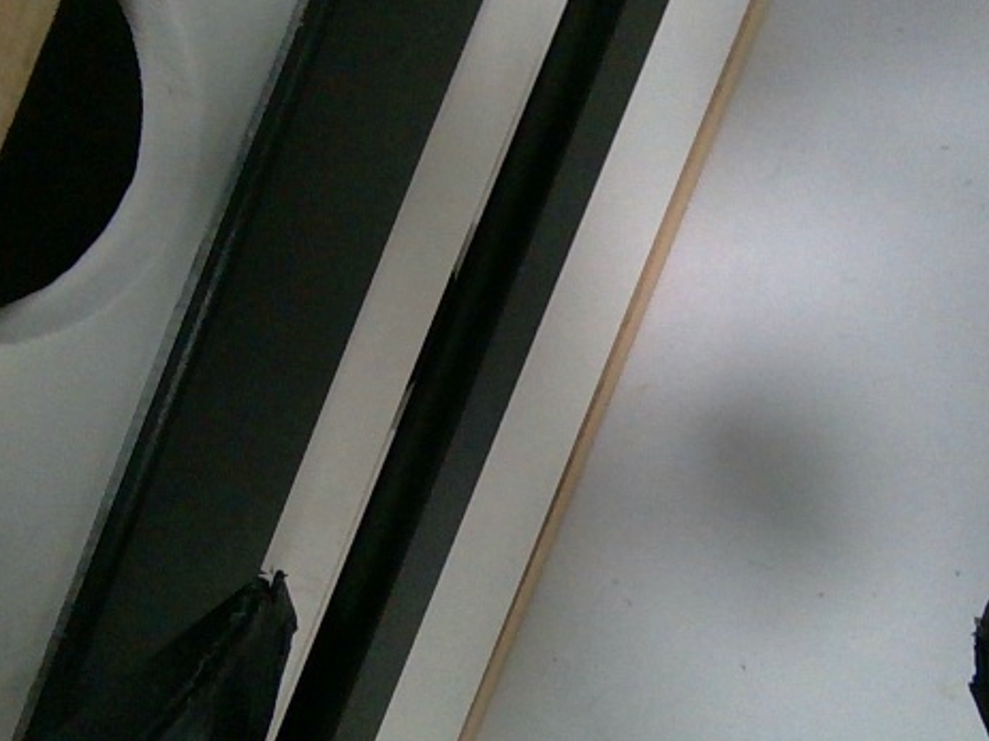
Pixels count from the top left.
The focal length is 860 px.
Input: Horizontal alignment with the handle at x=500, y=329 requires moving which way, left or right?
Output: Left
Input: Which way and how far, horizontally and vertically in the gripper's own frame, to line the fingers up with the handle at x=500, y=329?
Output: Left by 14 millimetres, up by 23 millimetres
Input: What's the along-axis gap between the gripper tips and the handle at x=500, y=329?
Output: ~22 millimetres
